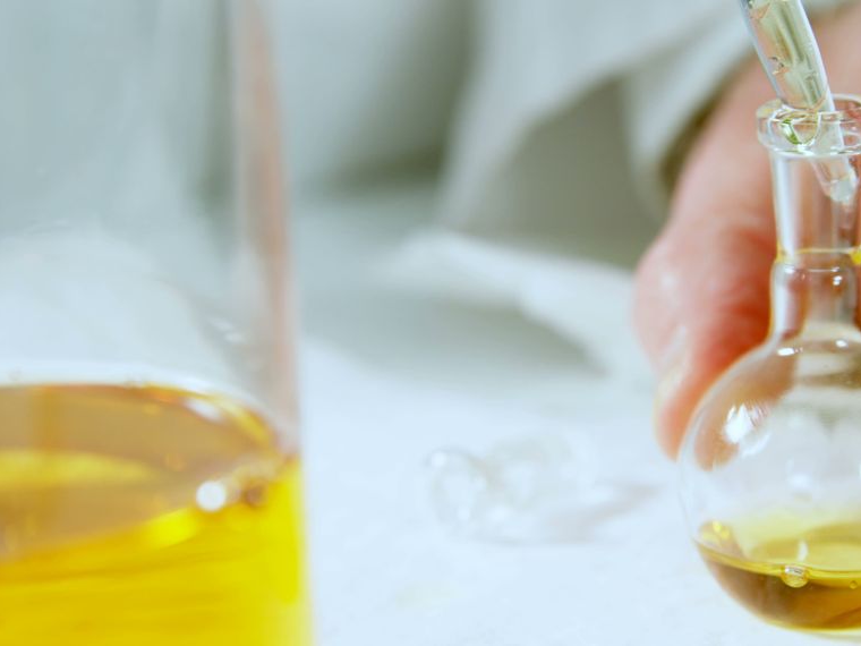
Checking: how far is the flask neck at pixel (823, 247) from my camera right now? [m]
0.344 metres
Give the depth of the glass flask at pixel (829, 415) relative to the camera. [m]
0.339 metres
